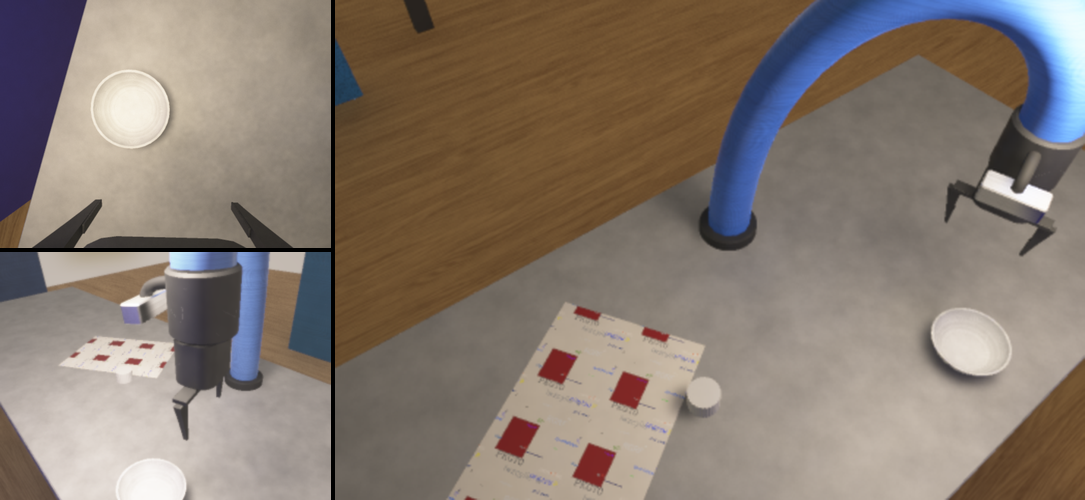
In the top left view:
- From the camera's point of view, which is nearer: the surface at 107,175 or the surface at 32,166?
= surface at 107,175
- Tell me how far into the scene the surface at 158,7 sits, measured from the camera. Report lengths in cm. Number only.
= 25.3
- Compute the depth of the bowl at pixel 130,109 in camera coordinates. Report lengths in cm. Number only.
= 26.5
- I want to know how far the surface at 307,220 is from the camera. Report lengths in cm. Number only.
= 29.2
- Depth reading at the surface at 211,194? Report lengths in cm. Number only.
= 28.5
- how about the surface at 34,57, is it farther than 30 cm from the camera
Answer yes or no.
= yes
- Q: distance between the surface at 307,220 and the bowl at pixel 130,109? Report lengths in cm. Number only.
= 33.0
